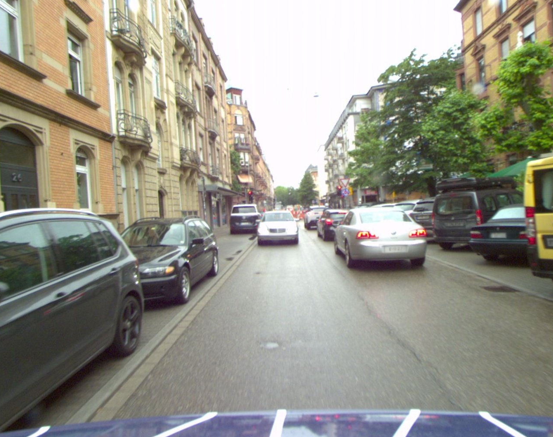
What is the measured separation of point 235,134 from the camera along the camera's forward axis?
63.7 m

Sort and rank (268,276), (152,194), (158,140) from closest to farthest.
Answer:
1. (268,276)
2. (152,194)
3. (158,140)

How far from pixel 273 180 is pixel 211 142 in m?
32.1

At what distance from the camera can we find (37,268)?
121 inches

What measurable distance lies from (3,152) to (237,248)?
31.4ft

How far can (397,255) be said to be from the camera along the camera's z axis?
28.4 ft

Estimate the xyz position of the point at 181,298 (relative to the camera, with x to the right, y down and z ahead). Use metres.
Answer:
(-1.55, 1.30, 6.48)

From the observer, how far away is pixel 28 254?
3.04 metres

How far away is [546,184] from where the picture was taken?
5.76m

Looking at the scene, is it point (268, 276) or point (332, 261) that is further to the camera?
point (332, 261)

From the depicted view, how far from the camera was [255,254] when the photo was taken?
14.4 meters

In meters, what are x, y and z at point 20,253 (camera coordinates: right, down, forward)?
(-1.93, 0.26, 3.01)

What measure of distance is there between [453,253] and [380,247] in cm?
475

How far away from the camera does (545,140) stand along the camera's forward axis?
16208mm

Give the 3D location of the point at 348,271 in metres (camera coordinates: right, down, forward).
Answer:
(1.74, 1.28, 9.61)

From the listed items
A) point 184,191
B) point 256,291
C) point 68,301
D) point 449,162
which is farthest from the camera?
point 449,162

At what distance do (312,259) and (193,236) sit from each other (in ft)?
17.3

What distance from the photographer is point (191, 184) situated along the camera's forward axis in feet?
80.2

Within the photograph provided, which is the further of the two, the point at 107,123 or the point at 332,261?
the point at 107,123

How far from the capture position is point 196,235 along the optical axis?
8.32 metres

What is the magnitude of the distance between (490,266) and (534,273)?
3806mm

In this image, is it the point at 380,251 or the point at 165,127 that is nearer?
the point at 380,251

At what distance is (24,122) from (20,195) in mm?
1665
